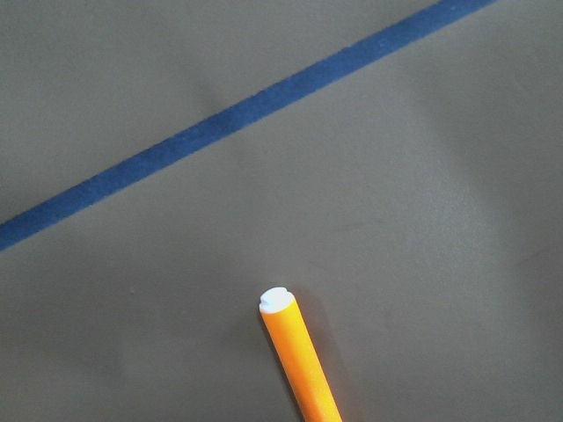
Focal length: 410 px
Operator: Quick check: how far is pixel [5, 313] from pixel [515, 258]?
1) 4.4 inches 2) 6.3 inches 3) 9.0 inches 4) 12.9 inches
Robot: 3) 9.0 inches
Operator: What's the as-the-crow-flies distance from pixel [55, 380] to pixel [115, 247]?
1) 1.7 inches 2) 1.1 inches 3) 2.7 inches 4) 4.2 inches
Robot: 3) 2.7 inches
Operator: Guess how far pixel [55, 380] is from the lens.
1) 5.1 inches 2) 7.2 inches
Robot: 2) 7.2 inches
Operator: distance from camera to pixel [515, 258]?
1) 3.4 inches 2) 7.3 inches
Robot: 2) 7.3 inches
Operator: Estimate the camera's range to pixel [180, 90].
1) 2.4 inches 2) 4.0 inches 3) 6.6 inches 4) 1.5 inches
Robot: 3) 6.6 inches
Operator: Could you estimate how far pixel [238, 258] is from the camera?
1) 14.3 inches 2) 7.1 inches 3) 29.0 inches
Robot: 2) 7.1 inches
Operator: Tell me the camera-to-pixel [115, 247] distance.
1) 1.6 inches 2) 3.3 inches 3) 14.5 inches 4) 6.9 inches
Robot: 4) 6.9 inches
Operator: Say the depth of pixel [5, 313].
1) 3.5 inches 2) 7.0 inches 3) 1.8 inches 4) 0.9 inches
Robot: 2) 7.0 inches
